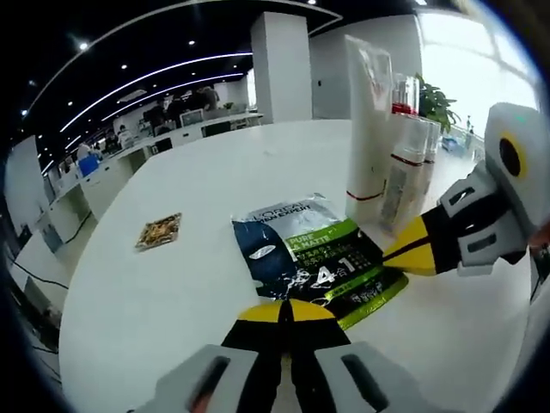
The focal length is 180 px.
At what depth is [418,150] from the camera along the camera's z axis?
0.375ft

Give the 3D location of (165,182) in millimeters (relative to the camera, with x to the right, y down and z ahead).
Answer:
(-264, -77, 341)

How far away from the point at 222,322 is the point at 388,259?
0.451ft

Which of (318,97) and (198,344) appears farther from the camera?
(318,97)

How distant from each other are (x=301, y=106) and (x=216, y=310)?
8.657ft

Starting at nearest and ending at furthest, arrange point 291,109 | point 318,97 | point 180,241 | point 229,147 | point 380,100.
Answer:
point 380,100 → point 180,241 → point 229,147 → point 291,109 → point 318,97

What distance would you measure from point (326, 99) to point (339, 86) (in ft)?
1.178

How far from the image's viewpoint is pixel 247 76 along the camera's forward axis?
3212 mm

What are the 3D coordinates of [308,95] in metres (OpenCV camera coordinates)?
(0.365, -1.705, 2.134)

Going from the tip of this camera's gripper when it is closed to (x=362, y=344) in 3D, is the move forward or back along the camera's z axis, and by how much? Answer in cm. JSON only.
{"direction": "back", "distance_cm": 6.9}

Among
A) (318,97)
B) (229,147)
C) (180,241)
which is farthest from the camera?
(318,97)

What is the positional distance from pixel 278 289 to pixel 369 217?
0.391ft

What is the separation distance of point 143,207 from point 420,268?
0.392 m

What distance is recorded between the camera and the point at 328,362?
49 mm

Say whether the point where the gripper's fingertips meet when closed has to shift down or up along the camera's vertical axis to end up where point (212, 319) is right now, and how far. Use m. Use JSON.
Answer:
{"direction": "down", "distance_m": 0.024}

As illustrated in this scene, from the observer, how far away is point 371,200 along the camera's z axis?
166 mm

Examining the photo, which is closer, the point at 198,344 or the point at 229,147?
the point at 198,344

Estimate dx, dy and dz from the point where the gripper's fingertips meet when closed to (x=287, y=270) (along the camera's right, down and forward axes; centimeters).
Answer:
(0.6, -0.8, 1.5)

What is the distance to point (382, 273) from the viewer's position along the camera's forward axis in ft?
0.417

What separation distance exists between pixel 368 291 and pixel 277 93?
8.229 feet

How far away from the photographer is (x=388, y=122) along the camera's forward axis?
0.124 meters

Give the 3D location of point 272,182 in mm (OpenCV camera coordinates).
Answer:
(-16, -53, 279)

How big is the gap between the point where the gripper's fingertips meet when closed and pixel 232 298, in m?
0.038

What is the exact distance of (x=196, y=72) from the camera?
2791mm

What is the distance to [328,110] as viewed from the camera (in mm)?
2524

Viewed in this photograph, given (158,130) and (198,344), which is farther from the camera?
(158,130)

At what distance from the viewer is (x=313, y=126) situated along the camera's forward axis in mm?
751
